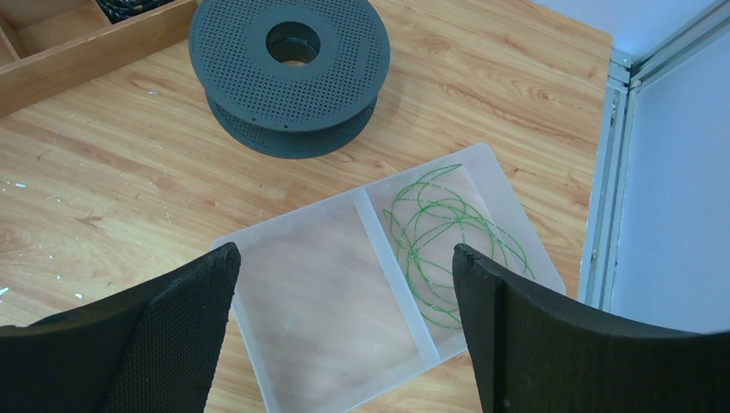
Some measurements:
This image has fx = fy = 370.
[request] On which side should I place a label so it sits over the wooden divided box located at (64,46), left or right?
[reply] left
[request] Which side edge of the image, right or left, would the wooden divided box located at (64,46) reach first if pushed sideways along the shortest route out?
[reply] left
